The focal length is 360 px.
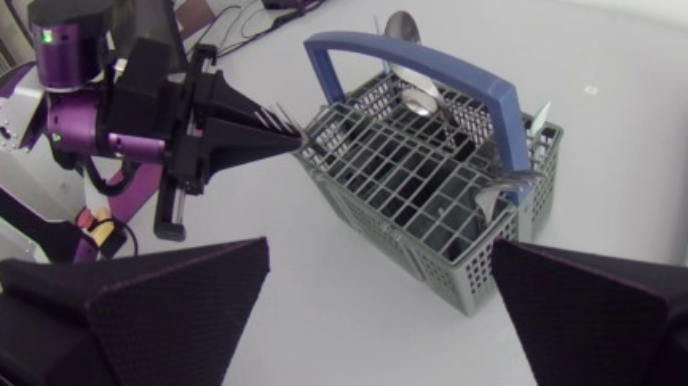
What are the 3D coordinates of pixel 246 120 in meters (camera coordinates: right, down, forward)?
(-0.075, -0.054, 0.267)

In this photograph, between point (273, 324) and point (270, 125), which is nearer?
point (270, 125)

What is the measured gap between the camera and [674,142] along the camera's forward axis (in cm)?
29.9

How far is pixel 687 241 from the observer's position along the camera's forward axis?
237mm

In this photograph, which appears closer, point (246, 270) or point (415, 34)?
point (246, 270)

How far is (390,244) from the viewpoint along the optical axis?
0.326 meters

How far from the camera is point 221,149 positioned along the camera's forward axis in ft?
0.790

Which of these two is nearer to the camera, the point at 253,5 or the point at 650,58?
the point at 650,58

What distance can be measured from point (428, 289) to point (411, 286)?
0.019m

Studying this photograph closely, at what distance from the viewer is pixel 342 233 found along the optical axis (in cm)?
42.8

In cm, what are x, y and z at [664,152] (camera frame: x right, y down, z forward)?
(37.3, -3.7, 30.0)

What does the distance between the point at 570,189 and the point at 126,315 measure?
1.321ft

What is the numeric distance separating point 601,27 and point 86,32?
714mm

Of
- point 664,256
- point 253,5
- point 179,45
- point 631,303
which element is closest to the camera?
point 631,303

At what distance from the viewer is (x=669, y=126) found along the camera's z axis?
0.313 metres

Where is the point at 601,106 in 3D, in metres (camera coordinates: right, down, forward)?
(0.336, -0.108, 0.380)

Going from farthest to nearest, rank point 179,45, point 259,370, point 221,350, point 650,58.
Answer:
point 179,45 > point 650,58 > point 259,370 > point 221,350

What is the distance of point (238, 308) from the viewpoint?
0.084m

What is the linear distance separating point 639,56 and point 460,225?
1.519ft

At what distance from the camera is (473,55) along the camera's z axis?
0.549 meters

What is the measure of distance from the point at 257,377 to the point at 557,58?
60.1 cm

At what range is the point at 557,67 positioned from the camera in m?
0.455

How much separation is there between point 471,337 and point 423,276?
2.87 inches
